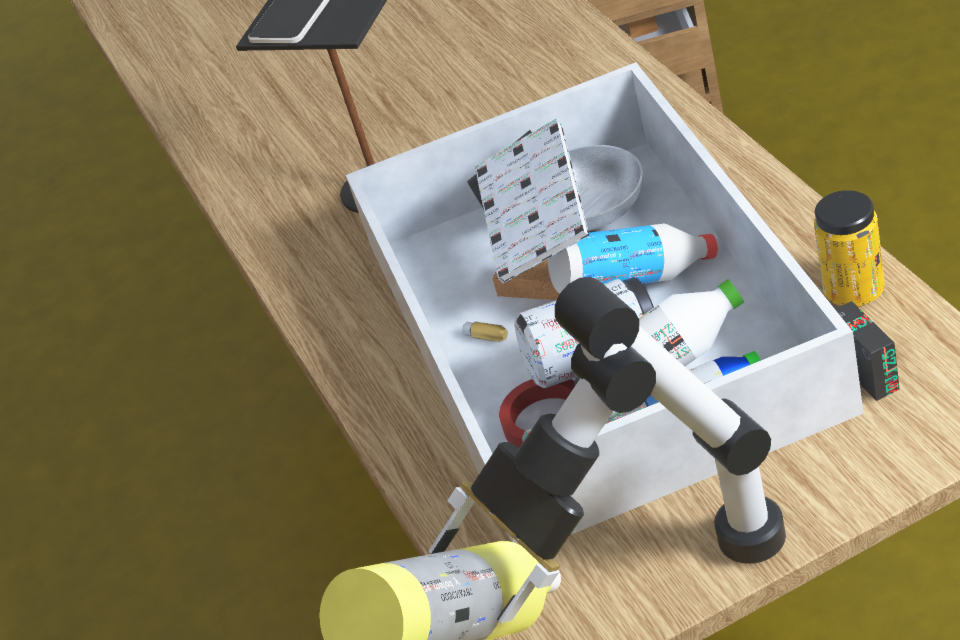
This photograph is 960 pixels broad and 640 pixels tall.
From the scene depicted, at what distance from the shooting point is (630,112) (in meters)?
2.306

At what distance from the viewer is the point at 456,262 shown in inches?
88.48

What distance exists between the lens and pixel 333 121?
100.86 inches

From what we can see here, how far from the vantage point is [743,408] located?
1835 millimetres

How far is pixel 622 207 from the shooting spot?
85.98 inches

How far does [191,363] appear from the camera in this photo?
328.4cm

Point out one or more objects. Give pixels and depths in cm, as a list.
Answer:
- bottle (630,255): 205.9 cm

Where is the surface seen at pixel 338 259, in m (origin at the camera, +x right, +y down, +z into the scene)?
(-0.185, -0.079, 2.315)

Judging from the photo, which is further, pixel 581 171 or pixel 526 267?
pixel 581 171

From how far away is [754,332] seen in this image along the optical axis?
2.025 meters

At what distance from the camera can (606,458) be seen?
1.816m

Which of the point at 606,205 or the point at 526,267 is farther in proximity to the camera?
the point at 606,205

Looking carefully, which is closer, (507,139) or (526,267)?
(526,267)

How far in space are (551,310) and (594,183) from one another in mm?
386

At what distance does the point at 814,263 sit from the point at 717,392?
0.350m

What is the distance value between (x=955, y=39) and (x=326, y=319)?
176.9 centimetres

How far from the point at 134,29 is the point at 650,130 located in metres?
1.022

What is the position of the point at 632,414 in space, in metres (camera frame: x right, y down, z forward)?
(0.155, 0.096, 1.805)
